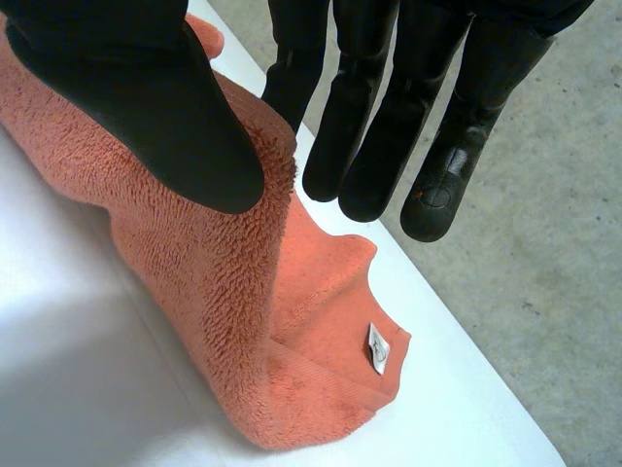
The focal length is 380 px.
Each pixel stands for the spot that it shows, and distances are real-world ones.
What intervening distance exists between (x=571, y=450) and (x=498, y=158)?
1.557 ft

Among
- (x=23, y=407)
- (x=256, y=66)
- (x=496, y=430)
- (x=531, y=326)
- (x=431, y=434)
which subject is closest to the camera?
(x=23, y=407)

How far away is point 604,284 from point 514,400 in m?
0.225

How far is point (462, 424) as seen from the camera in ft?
1.414

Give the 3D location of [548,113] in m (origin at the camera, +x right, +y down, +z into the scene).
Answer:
(0.364, -0.177, 0.574)

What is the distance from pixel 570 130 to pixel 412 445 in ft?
1.646

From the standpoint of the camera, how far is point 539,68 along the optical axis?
0.574 metres

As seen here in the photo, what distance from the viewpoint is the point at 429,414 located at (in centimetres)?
39.5

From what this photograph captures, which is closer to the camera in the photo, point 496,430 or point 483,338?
point 496,430

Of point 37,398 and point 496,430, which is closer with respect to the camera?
point 37,398

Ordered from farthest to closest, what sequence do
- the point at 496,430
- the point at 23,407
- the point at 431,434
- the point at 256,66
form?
the point at 256,66 → the point at 496,430 → the point at 431,434 → the point at 23,407

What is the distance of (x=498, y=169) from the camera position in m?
0.611

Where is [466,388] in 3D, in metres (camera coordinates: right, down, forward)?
(0.208, 0.208, 0.500)

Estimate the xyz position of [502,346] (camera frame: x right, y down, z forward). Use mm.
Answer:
(323, 193, 629)

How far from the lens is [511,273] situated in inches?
24.18

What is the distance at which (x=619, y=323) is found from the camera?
21.83 inches

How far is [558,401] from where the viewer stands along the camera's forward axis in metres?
0.599

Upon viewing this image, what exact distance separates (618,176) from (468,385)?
366 millimetres

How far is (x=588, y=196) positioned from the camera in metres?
0.559

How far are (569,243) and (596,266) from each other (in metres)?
0.047

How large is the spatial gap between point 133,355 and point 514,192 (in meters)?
0.591

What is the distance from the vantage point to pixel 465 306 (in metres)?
0.651

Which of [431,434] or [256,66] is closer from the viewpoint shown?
[431,434]
